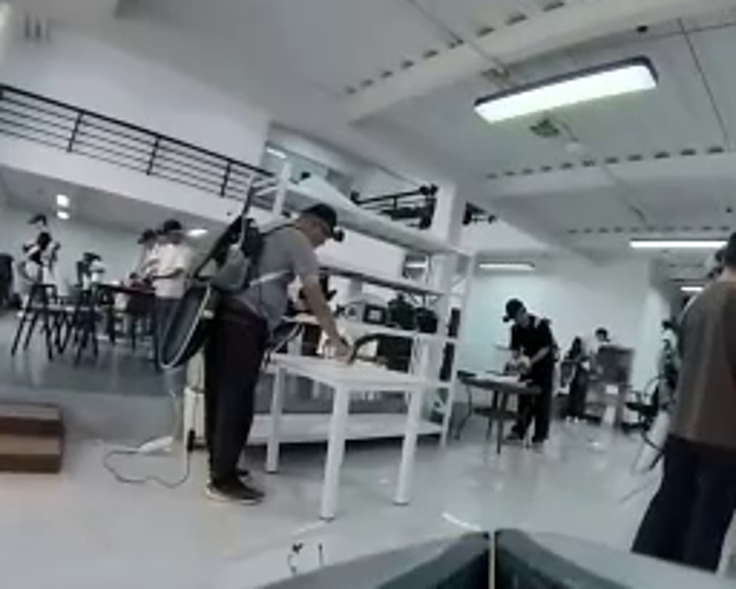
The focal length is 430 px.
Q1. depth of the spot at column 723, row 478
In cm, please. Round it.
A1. It's about 107 cm away.

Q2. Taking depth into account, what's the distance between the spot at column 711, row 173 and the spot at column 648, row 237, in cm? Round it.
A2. Somewhere around 142 cm.

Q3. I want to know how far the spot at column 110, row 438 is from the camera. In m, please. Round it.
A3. Around 2.78 m.

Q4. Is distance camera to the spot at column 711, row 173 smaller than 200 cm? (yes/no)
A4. no

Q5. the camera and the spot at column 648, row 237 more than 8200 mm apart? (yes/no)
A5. no

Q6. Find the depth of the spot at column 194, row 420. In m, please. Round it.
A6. It's 2.93 m away.

